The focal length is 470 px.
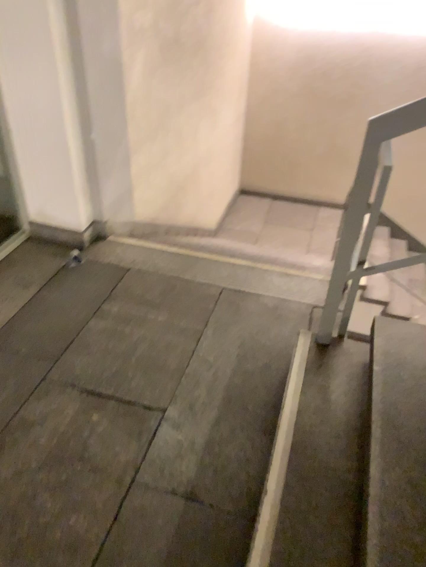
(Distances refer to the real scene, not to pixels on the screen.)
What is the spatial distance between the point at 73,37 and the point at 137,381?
5.59ft

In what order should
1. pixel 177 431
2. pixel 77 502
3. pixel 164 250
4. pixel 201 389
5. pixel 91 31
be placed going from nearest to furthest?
pixel 77 502, pixel 177 431, pixel 201 389, pixel 91 31, pixel 164 250

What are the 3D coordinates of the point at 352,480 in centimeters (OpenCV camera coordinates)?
(45, 64, 148)

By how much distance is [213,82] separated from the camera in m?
4.75

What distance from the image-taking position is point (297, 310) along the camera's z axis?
244 centimetres

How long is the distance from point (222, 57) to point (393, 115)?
12.8ft

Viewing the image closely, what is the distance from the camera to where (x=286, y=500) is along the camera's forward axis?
143 cm

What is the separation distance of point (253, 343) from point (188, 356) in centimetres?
32

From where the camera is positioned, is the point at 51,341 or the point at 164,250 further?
the point at 164,250

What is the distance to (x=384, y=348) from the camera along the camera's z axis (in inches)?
68.1

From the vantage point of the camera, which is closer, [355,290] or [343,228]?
[343,228]

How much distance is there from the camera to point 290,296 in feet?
8.16

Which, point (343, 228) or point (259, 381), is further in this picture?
point (259, 381)

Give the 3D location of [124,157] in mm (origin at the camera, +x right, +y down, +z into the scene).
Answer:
(-551, -755, 2934)

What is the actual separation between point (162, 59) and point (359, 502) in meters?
3.14

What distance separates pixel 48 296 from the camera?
2451mm

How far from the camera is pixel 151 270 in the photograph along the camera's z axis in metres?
2.68

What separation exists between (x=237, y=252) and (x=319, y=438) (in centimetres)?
150

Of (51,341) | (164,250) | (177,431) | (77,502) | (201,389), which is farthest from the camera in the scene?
(164,250)

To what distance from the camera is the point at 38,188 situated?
2.67 metres

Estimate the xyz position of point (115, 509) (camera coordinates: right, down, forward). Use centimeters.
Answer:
(-32, 77, 155)

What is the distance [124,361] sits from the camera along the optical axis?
2098 mm

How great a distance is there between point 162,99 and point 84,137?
1.25m
